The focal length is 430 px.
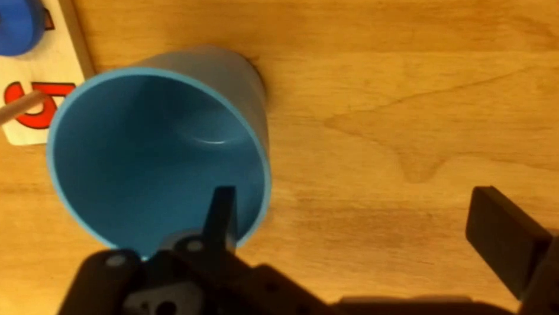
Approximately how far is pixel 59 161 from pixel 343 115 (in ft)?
0.445

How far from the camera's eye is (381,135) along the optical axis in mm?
230

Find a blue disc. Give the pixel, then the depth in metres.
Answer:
(13,12), 0.197 metres

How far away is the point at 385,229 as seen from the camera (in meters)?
0.256

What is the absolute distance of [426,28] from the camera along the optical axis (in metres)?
0.204

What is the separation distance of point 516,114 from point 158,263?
19.0cm

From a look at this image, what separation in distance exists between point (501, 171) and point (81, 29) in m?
0.231

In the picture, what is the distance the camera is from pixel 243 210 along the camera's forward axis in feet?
0.570

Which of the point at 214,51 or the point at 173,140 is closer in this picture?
the point at 214,51

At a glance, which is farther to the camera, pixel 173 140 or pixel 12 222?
pixel 12 222

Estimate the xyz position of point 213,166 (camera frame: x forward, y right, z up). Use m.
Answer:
(0.222, -0.034, -0.004)

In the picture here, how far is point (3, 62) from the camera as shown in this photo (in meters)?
0.217

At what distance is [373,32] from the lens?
20.7 cm

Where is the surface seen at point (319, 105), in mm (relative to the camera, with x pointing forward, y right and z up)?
(226, 21, 27)

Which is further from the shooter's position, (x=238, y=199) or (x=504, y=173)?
(x=504, y=173)

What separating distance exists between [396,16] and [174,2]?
0.106 m

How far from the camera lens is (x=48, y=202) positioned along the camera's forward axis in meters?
0.269

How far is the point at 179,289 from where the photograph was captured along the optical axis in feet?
0.360
